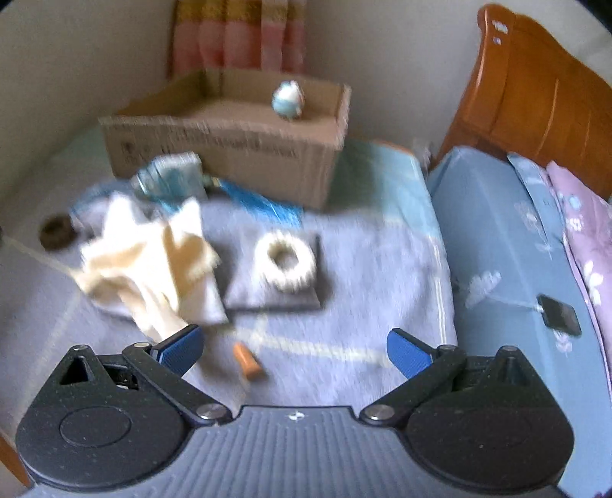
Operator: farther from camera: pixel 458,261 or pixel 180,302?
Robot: pixel 458,261
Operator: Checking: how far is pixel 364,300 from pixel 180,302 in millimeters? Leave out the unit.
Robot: 136
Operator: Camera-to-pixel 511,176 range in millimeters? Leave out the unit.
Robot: 750
